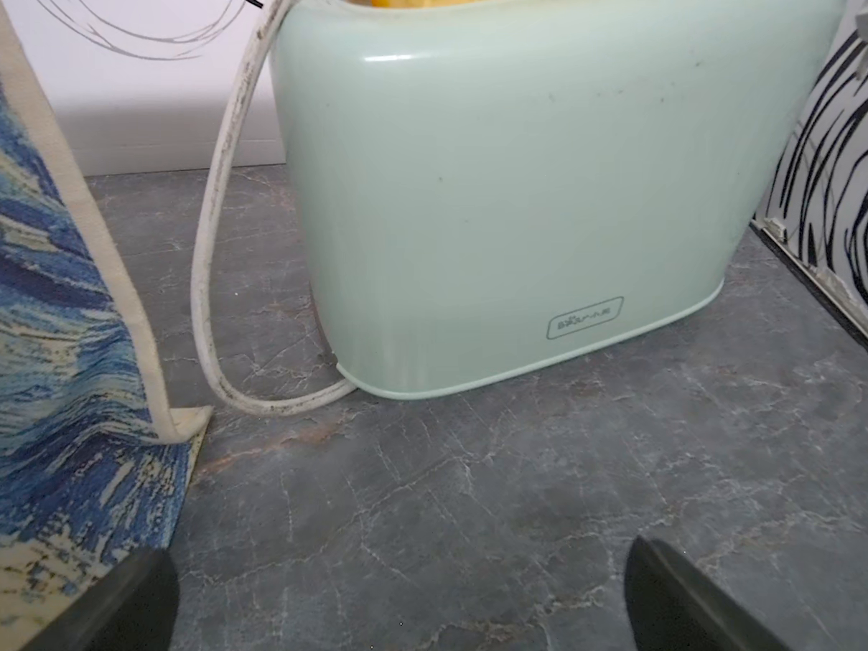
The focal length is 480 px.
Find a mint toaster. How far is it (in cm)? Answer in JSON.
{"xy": [508, 199], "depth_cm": 17.1}
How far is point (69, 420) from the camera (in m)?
0.183
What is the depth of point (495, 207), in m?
0.171
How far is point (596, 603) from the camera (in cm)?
17.6
